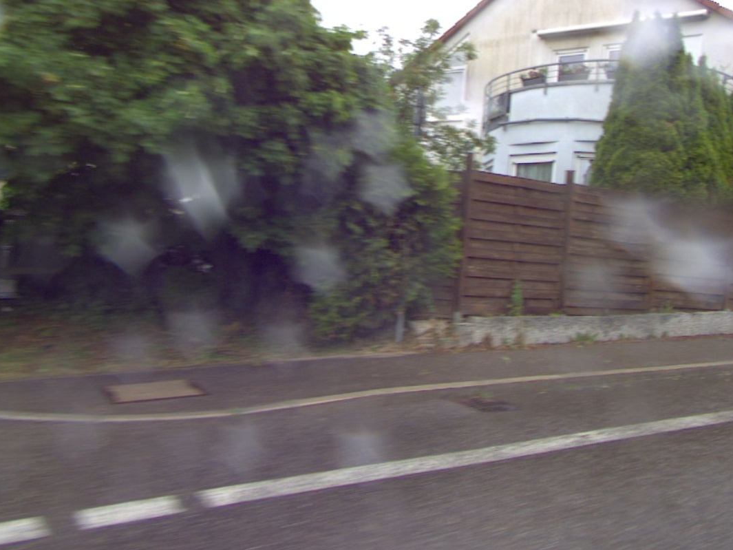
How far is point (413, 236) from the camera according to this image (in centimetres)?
834

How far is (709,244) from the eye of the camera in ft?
38.5

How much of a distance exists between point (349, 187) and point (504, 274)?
8.99ft

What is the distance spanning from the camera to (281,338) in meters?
7.97

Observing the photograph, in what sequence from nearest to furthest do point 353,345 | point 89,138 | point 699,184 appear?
point 89,138
point 353,345
point 699,184

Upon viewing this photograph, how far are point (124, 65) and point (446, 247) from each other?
4.43 meters

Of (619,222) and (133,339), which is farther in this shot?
(619,222)

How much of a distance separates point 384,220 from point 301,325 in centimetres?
162

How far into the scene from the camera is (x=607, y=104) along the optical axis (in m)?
11.5

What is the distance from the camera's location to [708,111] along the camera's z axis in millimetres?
11431

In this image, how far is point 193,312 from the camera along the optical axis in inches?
320

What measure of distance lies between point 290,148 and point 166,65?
6.42 ft

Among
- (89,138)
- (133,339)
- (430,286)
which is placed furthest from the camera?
(430,286)

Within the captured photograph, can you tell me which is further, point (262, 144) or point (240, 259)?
point (240, 259)

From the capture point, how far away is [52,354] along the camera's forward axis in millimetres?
6610

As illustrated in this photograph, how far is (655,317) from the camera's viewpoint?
1071 cm

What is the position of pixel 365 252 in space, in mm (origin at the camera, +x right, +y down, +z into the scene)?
(-28, -251, 7704)

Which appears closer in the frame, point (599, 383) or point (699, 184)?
point (599, 383)

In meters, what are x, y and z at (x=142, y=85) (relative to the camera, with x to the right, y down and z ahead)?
(-1.94, -1.58, 5.65)

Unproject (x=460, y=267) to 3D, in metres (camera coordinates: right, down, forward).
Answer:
(1.19, -0.10, 8.86)

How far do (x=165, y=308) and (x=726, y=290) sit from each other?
9339 millimetres

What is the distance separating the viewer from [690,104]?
1084 cm

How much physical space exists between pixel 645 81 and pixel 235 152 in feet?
23.9
